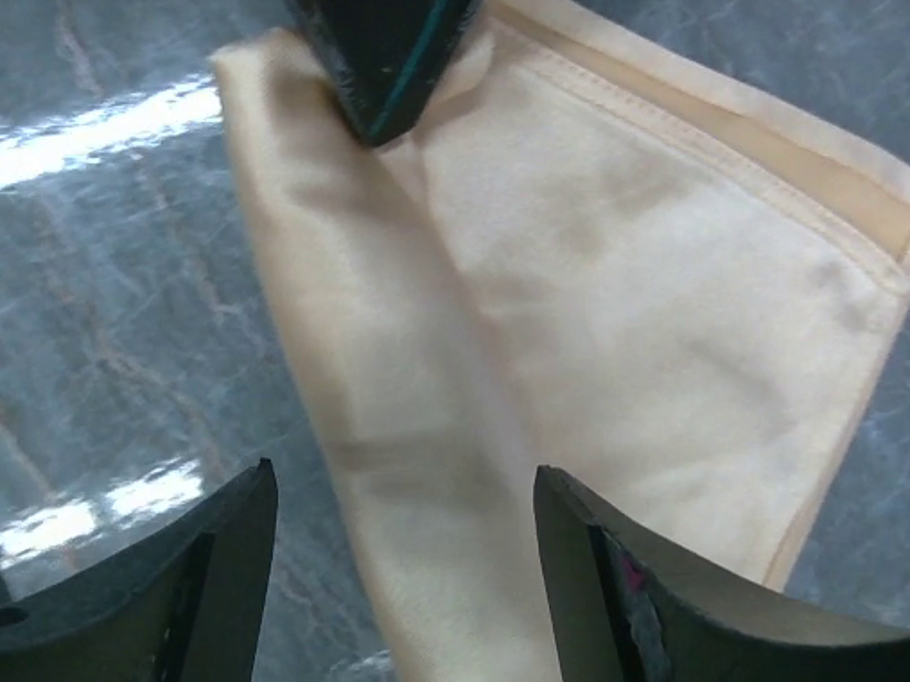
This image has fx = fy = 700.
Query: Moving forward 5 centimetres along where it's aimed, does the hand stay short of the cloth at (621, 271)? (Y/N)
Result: Y.
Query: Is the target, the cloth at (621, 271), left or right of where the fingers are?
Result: Right.
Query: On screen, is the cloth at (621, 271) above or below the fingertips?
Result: Above.
